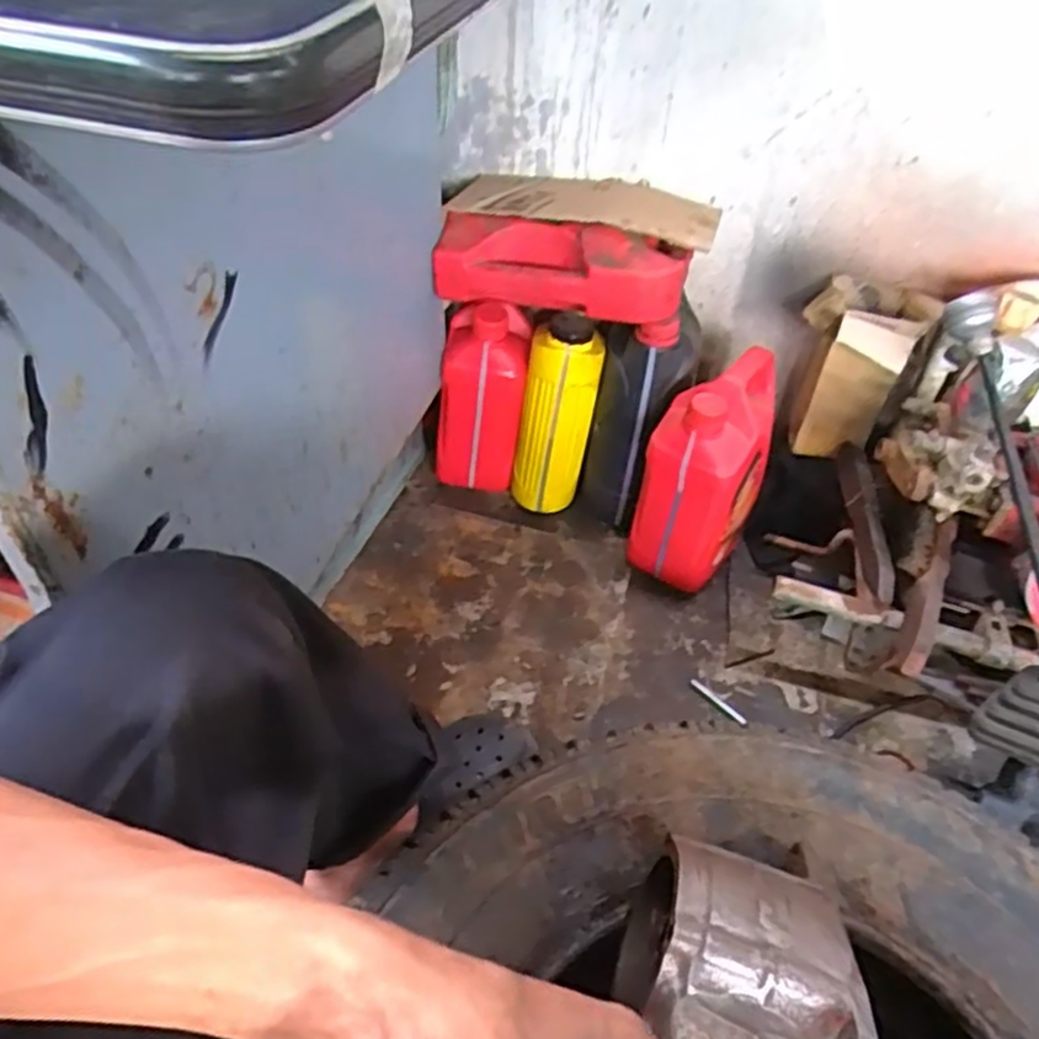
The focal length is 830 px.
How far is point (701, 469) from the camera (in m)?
0.99
